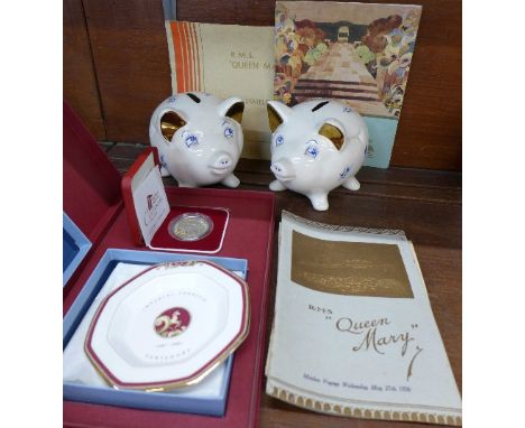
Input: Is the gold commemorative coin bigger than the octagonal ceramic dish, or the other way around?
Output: The octagonal ceramic dish is larger.
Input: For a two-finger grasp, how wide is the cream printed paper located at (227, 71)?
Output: Close to 16.9 cm.
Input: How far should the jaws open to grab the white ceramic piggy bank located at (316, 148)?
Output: My estimate is 9.9 cm.
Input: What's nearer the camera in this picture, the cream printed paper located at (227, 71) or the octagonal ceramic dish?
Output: The octagonal ceramic dish is closest.
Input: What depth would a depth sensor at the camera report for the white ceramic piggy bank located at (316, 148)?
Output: It's about 57.3 cm away.
